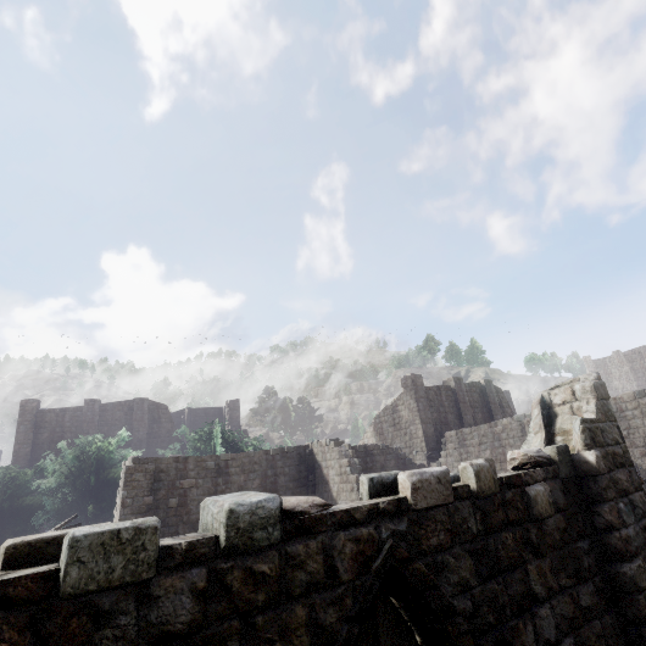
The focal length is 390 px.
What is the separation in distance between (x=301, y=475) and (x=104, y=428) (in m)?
25.5

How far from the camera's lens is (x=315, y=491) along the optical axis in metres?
23.9

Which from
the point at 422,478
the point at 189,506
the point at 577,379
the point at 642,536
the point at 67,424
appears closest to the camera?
the point at 422,478

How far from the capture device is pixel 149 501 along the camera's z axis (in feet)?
64.4

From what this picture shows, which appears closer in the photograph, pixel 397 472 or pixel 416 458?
pixel 397 472

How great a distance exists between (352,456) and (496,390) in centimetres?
2166

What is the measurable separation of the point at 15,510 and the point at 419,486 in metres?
34.3

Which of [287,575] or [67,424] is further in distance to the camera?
[67,424]

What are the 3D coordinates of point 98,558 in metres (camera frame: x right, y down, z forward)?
(-1.43, 1.52, 2.66)

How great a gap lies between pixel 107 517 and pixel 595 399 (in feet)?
111

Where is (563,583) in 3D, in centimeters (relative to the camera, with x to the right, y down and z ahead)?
(304, 328, 480)

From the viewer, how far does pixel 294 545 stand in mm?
3351

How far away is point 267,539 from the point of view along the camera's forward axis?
3.18 metres

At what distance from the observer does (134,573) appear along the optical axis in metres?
2.72

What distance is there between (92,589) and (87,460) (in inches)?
1342

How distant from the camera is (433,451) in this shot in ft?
96.9

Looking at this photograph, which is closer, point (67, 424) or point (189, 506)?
point (189, 506)

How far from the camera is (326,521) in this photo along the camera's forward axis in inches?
140

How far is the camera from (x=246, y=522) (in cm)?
313

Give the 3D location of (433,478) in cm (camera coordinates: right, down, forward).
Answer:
(122, 170, 421)

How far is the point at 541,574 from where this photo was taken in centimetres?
467

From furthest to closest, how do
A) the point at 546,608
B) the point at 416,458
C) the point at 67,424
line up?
1. the point at 67,424
2. the point at 416,458
3. the point at 546,608

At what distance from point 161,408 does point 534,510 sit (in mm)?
42555
